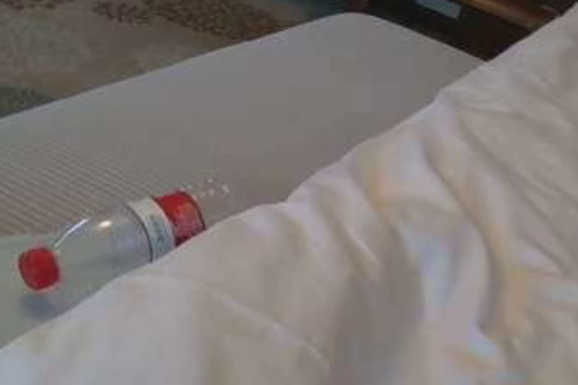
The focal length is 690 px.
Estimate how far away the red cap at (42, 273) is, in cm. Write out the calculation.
True span ≈ 3.3 cm
Opposite edges: (30, 249), (49, 287)
Apparent span = √((49 - 30)² + (287 - 249)²) = 42 px
Depth = focal length · true span / apparent span = 690 · 3.3 / 42 = 54.2 cm
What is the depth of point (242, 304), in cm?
31.3
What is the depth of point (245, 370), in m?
0.283
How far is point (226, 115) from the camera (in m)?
0.923
